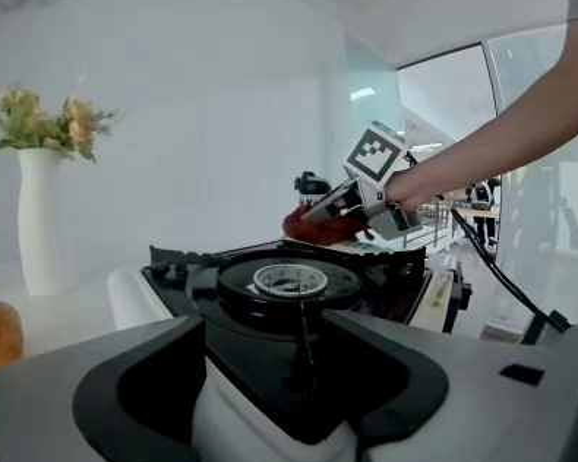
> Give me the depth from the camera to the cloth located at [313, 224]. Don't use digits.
Thirty-five centimetres
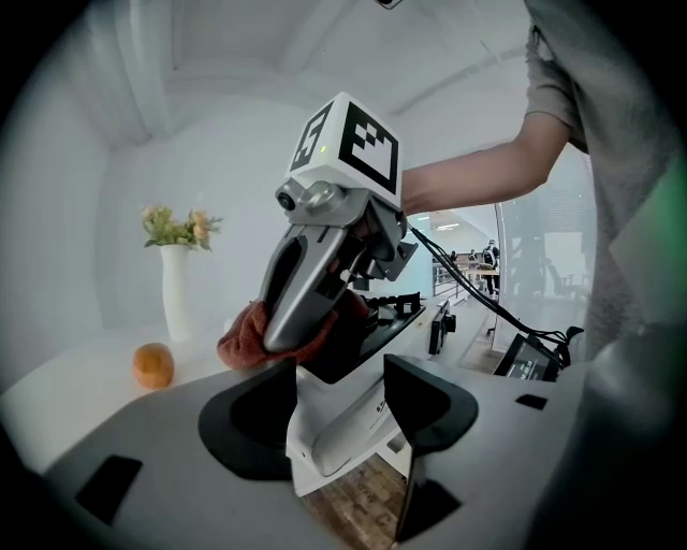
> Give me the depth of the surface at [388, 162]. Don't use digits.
Eleven centimetres
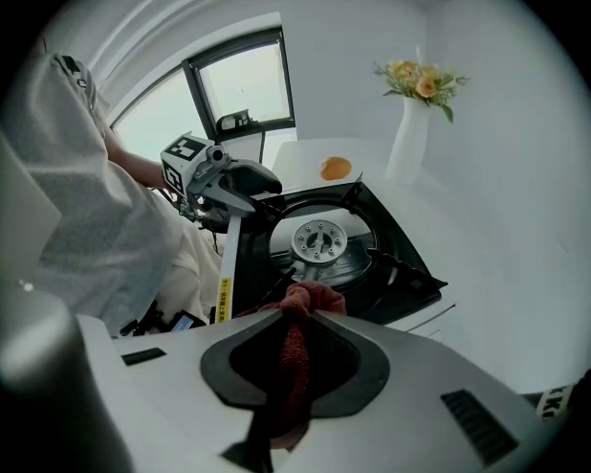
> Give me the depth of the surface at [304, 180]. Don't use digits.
Forty-two centimetres
